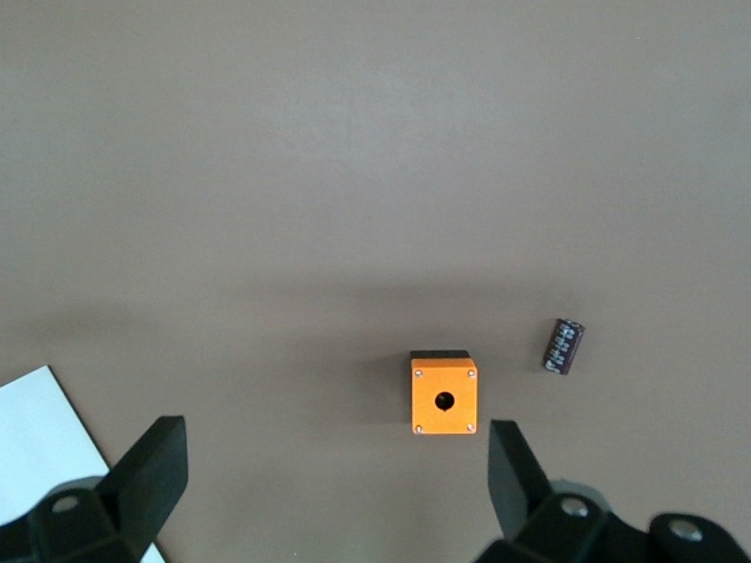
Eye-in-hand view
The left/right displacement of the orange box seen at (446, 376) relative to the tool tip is 9.2 centimetres to the right.
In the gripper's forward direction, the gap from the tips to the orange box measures 40.2 centimetres.
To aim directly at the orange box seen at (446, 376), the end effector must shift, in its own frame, down.
